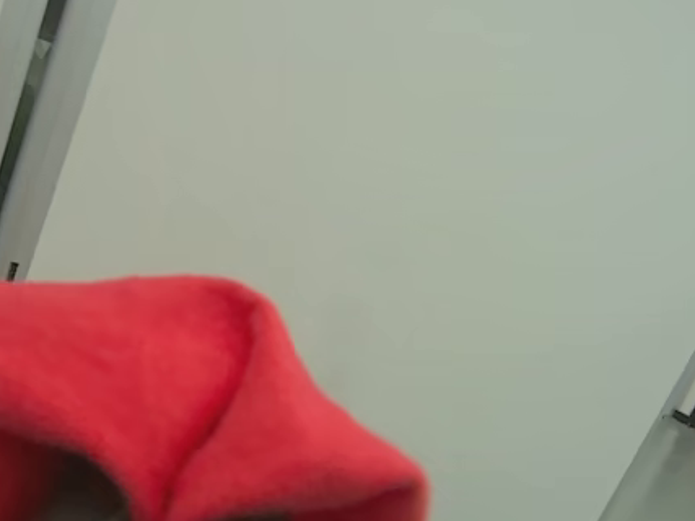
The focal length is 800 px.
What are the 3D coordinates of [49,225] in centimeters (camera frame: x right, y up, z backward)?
(-25.4, 3.2, -65.9)

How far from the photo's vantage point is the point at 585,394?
1189 millimetres

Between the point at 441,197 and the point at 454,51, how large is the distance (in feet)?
0.498

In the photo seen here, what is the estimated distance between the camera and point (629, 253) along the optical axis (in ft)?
3.695

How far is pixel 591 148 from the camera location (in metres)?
1.016

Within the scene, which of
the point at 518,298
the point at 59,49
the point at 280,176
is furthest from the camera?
the point at 518,298

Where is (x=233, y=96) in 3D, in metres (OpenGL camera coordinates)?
(-0.101, 0.147, -0.724)

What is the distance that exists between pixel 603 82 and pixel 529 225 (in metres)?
0.173

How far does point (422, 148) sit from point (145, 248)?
31.2 cm

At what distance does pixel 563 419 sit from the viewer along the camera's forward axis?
118.3cm

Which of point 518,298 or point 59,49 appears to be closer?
point 59,49

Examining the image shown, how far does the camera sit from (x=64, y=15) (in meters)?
0.616

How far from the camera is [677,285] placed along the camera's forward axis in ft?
3.973

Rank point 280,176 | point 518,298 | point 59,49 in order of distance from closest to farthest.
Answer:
1. point 59,49
2. point 280,176
3. point 518,298

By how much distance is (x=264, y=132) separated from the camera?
2.475ft

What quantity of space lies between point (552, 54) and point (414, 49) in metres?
0.182

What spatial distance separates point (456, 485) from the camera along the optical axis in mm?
1107

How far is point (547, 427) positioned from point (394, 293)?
14.94 inches

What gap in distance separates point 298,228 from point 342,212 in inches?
2.04

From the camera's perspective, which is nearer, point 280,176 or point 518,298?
point 280,176

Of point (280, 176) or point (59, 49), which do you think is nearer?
point (59, 49)

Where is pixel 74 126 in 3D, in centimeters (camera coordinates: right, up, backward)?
(-22.6, 11.5, -64.4)

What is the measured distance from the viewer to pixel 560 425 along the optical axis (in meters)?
1.185
